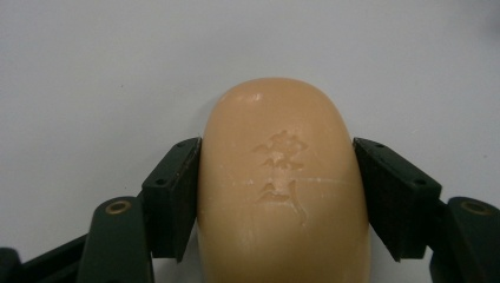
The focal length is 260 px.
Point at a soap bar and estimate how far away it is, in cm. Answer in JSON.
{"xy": [283, 217], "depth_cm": 6.9}
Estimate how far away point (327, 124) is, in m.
0.084
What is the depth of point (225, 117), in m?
0.088
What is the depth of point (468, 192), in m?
0.105
